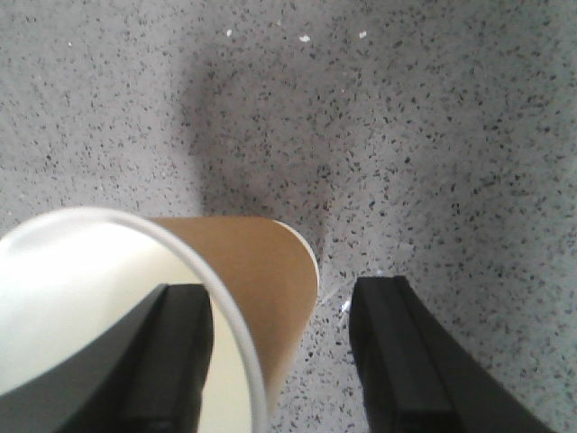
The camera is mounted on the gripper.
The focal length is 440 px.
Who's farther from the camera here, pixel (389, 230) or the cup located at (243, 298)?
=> Pixel (389, 230).
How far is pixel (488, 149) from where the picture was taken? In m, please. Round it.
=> 0.20 m.
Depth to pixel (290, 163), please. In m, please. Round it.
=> 0.22 m.
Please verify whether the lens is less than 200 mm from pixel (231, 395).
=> Yep.
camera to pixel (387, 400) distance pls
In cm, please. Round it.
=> 8 cm.
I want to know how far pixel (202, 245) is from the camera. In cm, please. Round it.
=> 11 cm.
